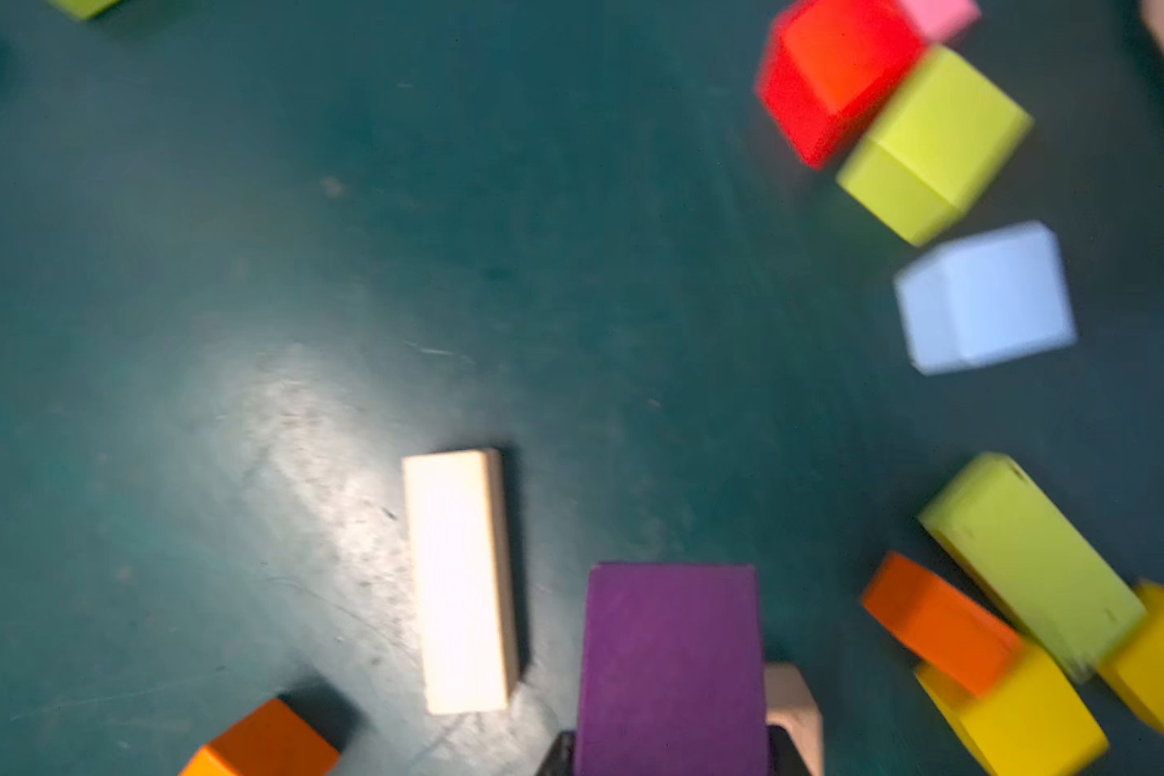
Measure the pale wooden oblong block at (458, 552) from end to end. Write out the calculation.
Real size ≈ 7.5 cm
Opposite edges: (450, 452), (472, 711)
Size in pixels = √((472 - 450)² + (711 - 452)²) = 260 px
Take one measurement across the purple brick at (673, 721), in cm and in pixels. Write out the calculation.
Real size ≈ 2.9 cm
Opposite edges: (578, 720), (764, 723)
Size in pixels = √((764 - 578)² + (723 - 720)²) = 186 px
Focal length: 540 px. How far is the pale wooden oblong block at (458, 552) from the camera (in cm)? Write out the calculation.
Depth = focal length × real size / size in pixels = 540 × 7.5 / 260 = 15.6 cm
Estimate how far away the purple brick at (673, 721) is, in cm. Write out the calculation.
Depth = focal length × real size / size in pixels = 540 × 2.9 / 186 = 8.4 cm
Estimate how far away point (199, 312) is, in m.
0.18
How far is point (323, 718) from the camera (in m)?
0.18
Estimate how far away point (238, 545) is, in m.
0.18
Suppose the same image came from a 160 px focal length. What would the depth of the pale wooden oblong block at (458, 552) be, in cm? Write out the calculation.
Depth = focal length × real size / size in pixels = 160 × 7.5 / 260 = 4.6 cm
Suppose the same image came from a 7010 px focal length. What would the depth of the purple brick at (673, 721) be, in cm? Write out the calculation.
Depth = focal length × real size / size in pixels = 7010 × 2.9 / 186 = 109.3 cm
